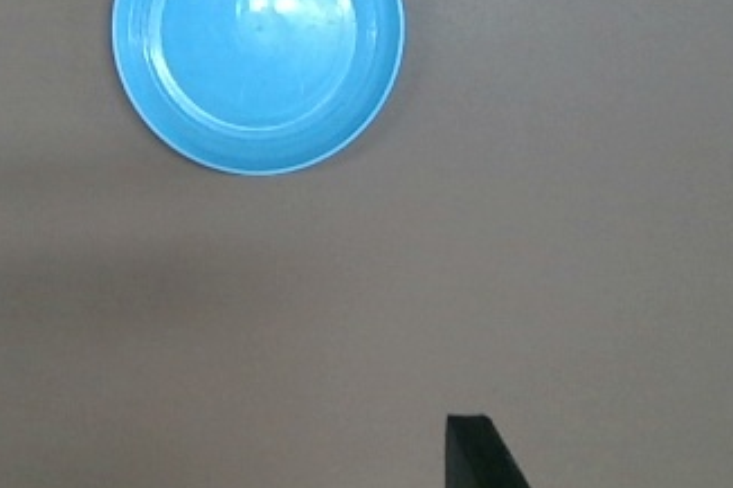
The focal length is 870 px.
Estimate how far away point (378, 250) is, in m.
0.622
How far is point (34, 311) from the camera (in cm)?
63.5
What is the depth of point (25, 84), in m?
0.624
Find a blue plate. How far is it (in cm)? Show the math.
Position in the image: (257, 23)
Endpoints: (113, 29), (403, 29)
Size in pixels = 403 - 113 = 290 px
True size ~ 19.8 cm
Depth = focal length * true size / size in pixels = 870 * 19.8 / 290 = 59.4 cm
